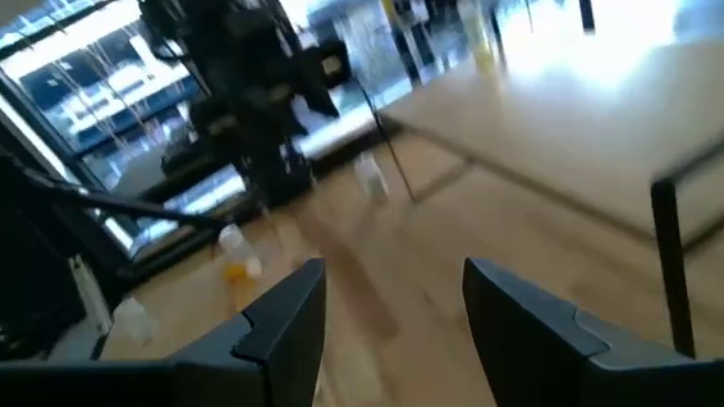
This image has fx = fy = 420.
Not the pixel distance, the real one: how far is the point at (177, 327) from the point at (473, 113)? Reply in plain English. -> Roughly 48.8cm.
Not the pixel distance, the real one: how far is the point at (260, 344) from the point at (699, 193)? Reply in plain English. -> Roughly 22.7cm.
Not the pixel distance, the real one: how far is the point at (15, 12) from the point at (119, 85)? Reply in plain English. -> Roughly 66.8cm.
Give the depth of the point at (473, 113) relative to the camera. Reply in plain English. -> About 39.3cm from the camera.
